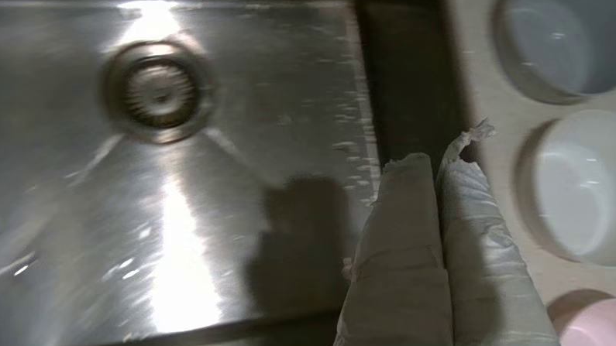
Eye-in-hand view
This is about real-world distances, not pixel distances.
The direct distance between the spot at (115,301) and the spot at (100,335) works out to 1.4 in.
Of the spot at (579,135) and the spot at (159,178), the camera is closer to the spot at (579,135).
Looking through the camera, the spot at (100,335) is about 20.1 in away.
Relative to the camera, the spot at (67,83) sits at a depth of 23.3 in.
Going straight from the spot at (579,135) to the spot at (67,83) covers 20.8 in.
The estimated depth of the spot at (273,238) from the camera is 22.0 in.
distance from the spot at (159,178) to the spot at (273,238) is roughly 5.5 in
